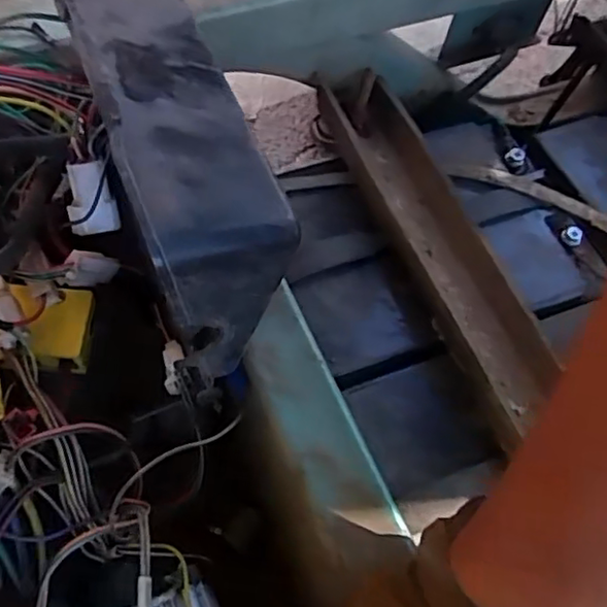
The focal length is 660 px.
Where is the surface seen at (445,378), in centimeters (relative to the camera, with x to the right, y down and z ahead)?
(7.6, 4.1, 36.6)

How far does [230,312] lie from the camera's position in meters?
0.217

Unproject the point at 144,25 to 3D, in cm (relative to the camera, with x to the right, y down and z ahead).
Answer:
(-5.7, -9.9, 22.9)

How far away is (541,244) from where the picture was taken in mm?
421

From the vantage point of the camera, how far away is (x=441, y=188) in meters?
0.411

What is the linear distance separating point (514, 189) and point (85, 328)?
0.927ft

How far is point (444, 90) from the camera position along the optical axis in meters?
0.527

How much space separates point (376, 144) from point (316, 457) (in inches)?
9.88

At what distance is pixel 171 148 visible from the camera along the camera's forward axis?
0.660 ft

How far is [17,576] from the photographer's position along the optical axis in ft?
0.879

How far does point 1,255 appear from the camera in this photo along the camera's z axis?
0.290 m

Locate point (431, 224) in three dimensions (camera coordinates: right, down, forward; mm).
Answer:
(76, -48, 408)

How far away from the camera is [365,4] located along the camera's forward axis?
40.3 centimetres

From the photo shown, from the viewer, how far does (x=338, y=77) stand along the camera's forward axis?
17.62 inches
